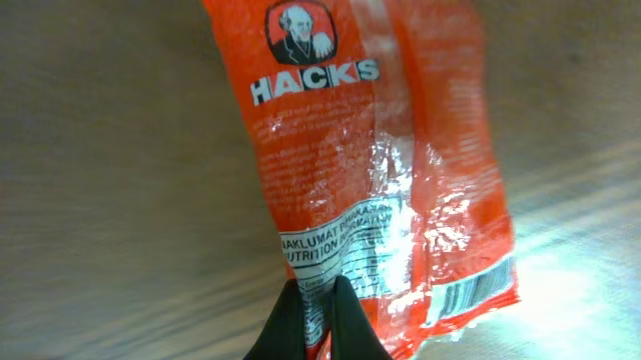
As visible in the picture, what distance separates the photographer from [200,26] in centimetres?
13.0

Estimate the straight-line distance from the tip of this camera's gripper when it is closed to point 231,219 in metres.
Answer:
0.052

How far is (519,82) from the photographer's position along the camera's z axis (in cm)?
15.0

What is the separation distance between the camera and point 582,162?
0.505ft

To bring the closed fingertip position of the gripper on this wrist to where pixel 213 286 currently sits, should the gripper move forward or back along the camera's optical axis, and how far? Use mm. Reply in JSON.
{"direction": "forward", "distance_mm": 33}

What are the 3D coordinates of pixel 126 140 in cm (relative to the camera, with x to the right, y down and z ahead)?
(-7.5, -1.6, 12.4)

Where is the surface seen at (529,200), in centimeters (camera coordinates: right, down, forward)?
(9.6, 0.9, 14.9)

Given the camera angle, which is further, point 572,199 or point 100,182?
point 572,199

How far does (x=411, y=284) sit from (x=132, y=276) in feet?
0.347

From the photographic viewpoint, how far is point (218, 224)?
0.129 metres

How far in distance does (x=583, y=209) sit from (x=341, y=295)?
0.142 meters

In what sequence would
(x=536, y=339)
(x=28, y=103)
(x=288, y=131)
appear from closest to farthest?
(x=288, y=131), (x=28, y=103), (x=536, y=339)

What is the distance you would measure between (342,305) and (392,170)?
2.10 inches

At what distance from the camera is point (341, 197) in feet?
0.275

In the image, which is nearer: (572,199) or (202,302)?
(202,302)

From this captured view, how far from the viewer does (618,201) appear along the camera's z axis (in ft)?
0.513

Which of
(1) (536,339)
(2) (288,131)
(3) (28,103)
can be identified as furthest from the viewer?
(1) (536,339)

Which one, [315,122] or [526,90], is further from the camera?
[526,90]

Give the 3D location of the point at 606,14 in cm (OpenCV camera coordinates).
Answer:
(13.9, -8.1, 15.8)

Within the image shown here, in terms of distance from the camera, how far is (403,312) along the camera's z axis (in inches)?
4.73

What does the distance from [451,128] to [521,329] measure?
9.9 cm

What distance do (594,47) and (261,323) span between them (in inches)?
7.89

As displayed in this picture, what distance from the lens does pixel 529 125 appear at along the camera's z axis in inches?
5.91

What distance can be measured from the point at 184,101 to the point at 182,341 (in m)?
0.094

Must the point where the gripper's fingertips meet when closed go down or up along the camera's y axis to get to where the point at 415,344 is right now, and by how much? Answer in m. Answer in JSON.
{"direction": "down", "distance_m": 0.030}

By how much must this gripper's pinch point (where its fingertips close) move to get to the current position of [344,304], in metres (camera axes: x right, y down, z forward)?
(0.006, -0.005, -0.019)

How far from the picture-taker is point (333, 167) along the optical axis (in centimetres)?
8.3
